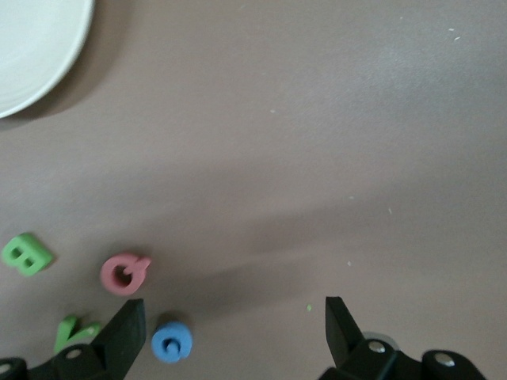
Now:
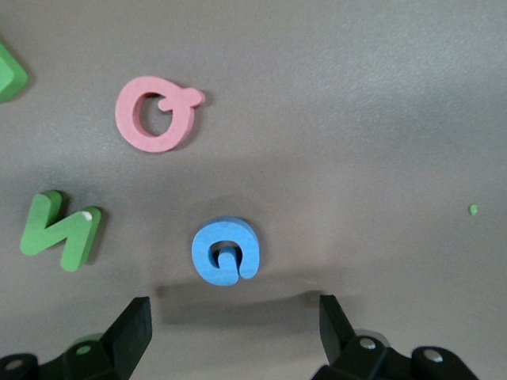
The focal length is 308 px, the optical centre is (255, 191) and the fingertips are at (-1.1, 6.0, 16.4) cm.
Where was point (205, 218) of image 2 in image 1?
[158, 324]
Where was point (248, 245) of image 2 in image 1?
[182, 340]
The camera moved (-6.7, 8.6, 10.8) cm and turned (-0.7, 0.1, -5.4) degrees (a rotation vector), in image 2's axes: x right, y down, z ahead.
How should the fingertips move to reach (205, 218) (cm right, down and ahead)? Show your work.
Match in image 1: (158, 324)
Lens distortion: small
With the camera's turn undone = (158, 324) rotated by (0.7, -0.1, 5.4) degrees = (146, 310)
Disparity in y = 310 - 218 = 92 px
Pixels from centre = 310 - 191 = 119 px
Depth = (focal length * move down - pixels from centre * move ahead) / disparity = (308 * 8.6 - 119 * 10.8) / 92 = (2648.8 - 1285.2) / 92 = 1363.6 / 92 = 14.8 cm
Right of the camera = (x - centre x) * depth / focal length = (205 - 255) * 14.8 / 308 = -2.4 cm
Down from the camera = (y - centre y) * depth / focal length = (218 - 191) * 14.8 / 308 = 1.3 cm
Offset = (right, down, depth) - fingertips = (-2.4, 1.3, 14.8) - (-1.1, 6.0, 16.4) = (-1.3, -4.7, -1.6) cm
If I closed now, would that point be between the fingertips? no
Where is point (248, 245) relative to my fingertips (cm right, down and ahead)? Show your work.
Match in image 1: (182, 340)
Lens distortion: small
With the camera's turn undone = (182, 340) rotated by (0.7, -0.1, 5.4) degrees = (168, 328)
Disparity in y = 328 - 245 = 83 px
Pixels from centre = 328 - 191 = 137 px
Depth = (focal length * move down - pixels from centre * move ahead) / disparity = (308 * 8.6 - 137 * 10.8) / 83 = (2648.8 - 1479.6) / 83 = 1169.2 / 83 = 14.1 cm
Right of the camera = (x - centre x) * depth / focal length = (248 - 255) * 14.1 / 308 = -0.3 cm
Down from the camera = (y - centre y) * depth / focal length = (245 - 191) * 14.1 / 308 = 2.5 cm
Offset = (right, down, depth) - fingertips = (-0.3, 2.5, 14.1) - (-1.1, 6.0, 16.4) = (0.8, -3.5, -2.3) cm
If I closed now, would that point be between the fingertips? no
